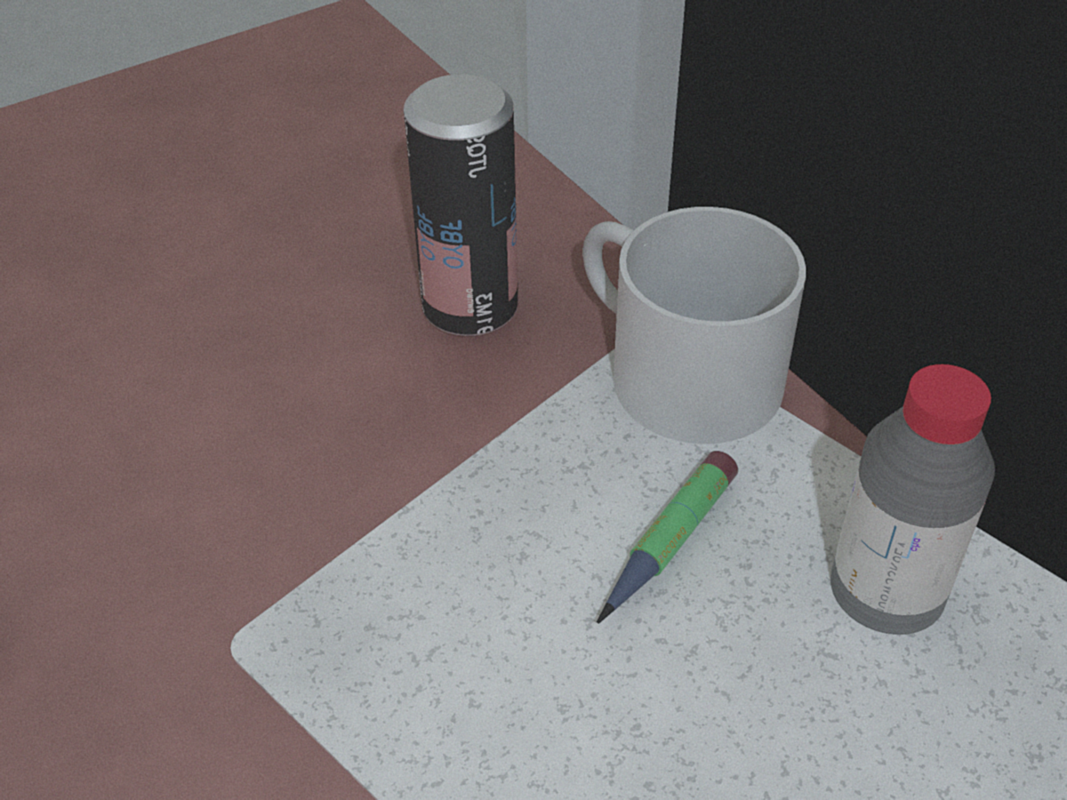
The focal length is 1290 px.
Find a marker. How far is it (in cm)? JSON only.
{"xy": [673, 527], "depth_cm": 58.2}
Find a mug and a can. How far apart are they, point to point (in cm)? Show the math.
Mug: pixel (691, 356), depth: about 59.9 cm
Can: pixel (463, 202), depth: about 63.0 cm
Difference in the image plane: about 13.2 cm
Depth difference = 63.0 - 59.9 = 3.1 cm
Distance = sqrt(difference in the image plane^2 + depth difference^2) = sqrt(13.2^2 + 3.1^2) = 13.6 cm
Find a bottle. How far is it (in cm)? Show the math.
Location: (915, 504)
Edges: (855, 478), (978, 519)
Apparent span = sqrt((978 - 855)^2 + (519 - 478)^2) = 130 px
True span: about 5.0 cm
Depth = focal length * true span / apparent span = 1290 * 5.0 / 130 = 49.6 cm
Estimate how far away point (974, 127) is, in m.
0.94
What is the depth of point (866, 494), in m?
0.52
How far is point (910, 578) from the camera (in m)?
0.53
